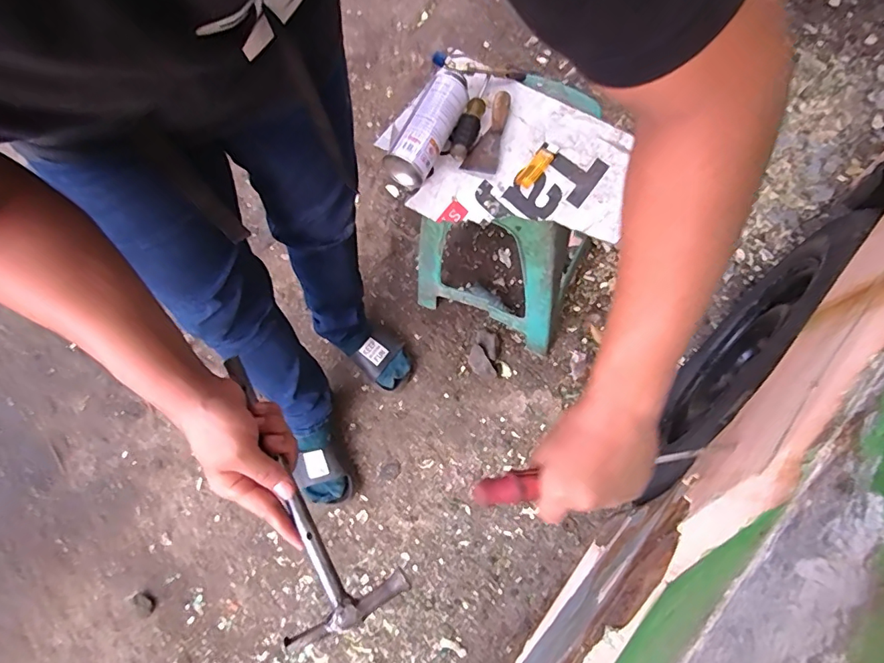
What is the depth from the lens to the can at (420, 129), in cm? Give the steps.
Edge pixels: (459, 73), (396, 183)
Actual size parallel to the image plane ≈ 18.8 cm
Apparent size = √((459 − 396)² + (183 − 73)²) = 127 px
Focal length ≈ 480 px
Depth = focal length × actual size / apparent size = 480 × 18.8 / 127 = 71.1 cm
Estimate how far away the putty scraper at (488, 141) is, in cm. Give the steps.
Edge pixels: (509, 93), (471, 172)
Actual size parallel to the image plane ≈ 13.3 cm
Apparent size = √((509 − 471)² + (172 − 93)²) = 88 px
Depth = focal length × actual size / apparent size = 480 × 13.3 / 88 = 72.5 cm
